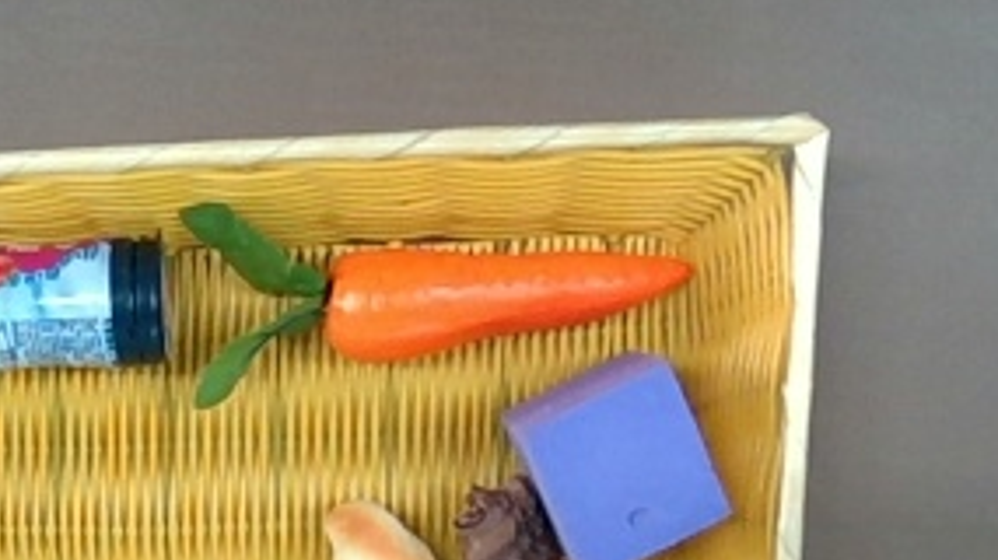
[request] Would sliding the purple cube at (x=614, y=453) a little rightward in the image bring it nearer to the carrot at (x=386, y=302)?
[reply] no
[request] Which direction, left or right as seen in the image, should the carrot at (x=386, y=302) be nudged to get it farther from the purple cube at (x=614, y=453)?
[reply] left
